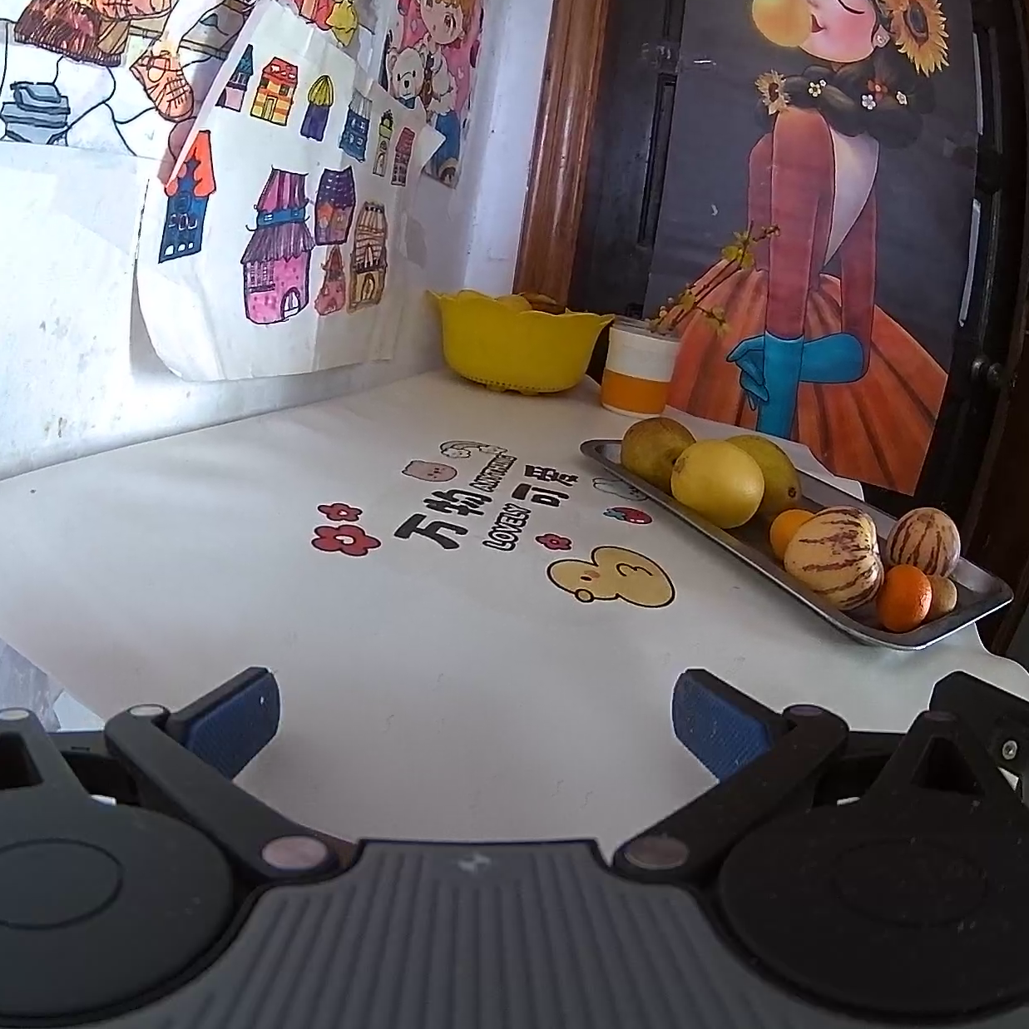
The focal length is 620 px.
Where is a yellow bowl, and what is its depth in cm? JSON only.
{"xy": [501, 343], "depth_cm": 62.0}
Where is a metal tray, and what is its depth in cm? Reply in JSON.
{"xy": [977, 606], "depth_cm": 25.8}
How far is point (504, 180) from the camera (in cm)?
73.1
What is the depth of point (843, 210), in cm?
79.7
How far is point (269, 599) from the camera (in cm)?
21.3
